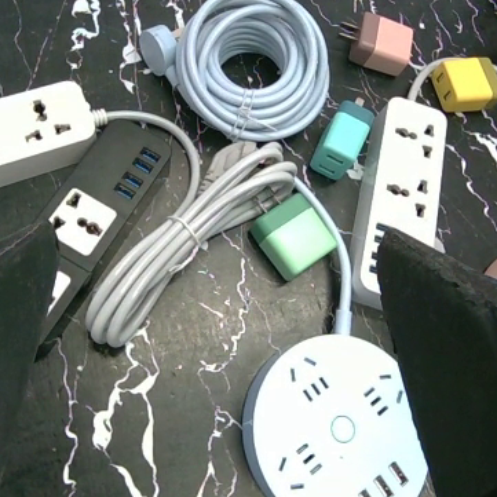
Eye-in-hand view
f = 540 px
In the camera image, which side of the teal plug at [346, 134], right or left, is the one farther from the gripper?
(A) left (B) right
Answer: B
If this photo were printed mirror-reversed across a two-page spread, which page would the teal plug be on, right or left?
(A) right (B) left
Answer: B
